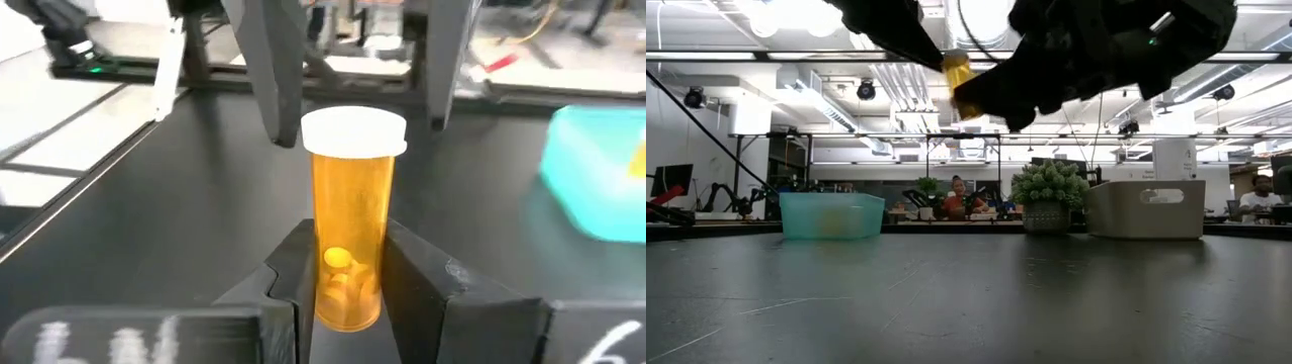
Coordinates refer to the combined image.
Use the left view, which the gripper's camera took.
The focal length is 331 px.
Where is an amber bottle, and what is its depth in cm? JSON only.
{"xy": [349, 218], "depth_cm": 7.9}
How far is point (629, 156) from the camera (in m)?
0.322
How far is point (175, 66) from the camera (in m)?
0.466
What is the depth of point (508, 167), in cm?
36.3
